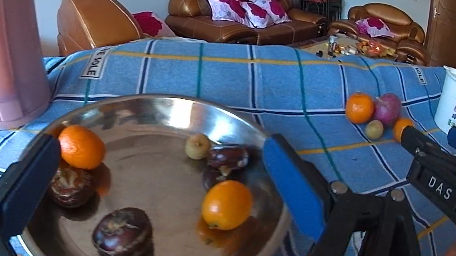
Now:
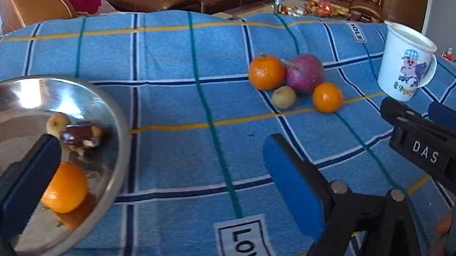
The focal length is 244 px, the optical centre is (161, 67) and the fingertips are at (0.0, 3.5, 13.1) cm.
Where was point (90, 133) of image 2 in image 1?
[242, 156]
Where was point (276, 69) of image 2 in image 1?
[369, 105]
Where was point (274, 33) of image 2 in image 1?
[361, 74]
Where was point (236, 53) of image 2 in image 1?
[334, 89]
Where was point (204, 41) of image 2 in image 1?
[310, 77]
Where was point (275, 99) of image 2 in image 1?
[369, 131]
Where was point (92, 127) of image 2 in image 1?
[244, 150]
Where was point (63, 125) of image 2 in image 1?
[207, 146]
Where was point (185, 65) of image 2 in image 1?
[295, 97]
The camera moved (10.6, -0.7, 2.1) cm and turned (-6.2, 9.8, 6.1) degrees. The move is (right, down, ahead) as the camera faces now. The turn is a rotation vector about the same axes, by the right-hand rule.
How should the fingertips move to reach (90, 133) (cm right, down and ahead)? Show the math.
In image 1: (242, 156)
Lens distortion: too large to triangulate
Estimated depth ≈ 19.8 cm
Right of the camera ≈ -6.0 cm
Down from the camera ≈ 5.8 cm
From the fingertips = (right, down, depth) - fingertips = (-6.0, 5.8, 19.8) - (0.0, 3.5, 13.1) = (-6.0, 2.3, 6.7) cm
Would closing now pinch that exact spot? no
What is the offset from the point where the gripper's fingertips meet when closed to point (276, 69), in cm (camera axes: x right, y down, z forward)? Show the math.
In image 1: (369, 105)
Lens distortion: too large to triangulate
Estimated depth ≈ 26.6 cm
Right of the camera ≈ 13.7 cm
Down from the camera ≈ 0.3 cm
From the fingertips = (right, down, depth) - fingertips = (13.7, 0.3, 26.6) - (0.0, 3.5, 13.1) = (13.7, -3.2, 13.5) cm
Would closing now pinch that exact spot? no
